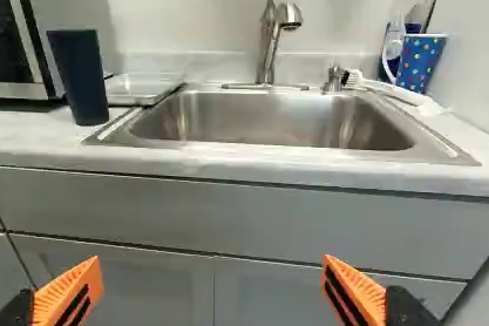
required jaw opening for the blue dotted mug = 8 centimeters
required jaw opening for the dark tumbler-like cup = 8 centimeters
camera-to-dark tumbler-like cup distance = 50 centimeters
Euclidean distance the blue dotted mug near (423, 48) to the dark tumbler-like cup near (76, 54) = 78 centimeters
